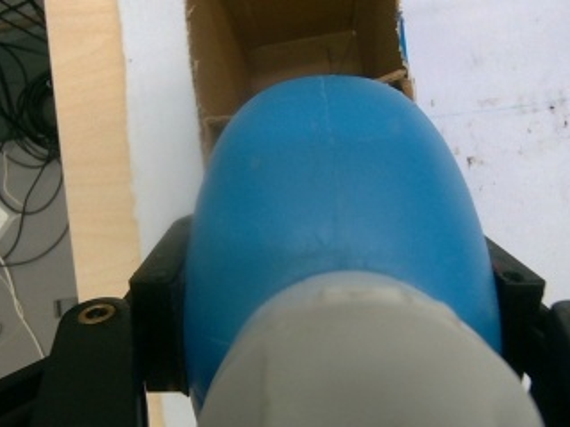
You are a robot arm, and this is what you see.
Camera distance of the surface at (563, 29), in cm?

31.4cm

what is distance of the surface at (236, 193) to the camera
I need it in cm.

7.8cm

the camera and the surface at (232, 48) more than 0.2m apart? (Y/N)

Y

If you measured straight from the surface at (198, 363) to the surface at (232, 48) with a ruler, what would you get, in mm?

247mm

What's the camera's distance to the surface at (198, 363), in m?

0.073m

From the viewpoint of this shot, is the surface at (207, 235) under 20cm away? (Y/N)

Y

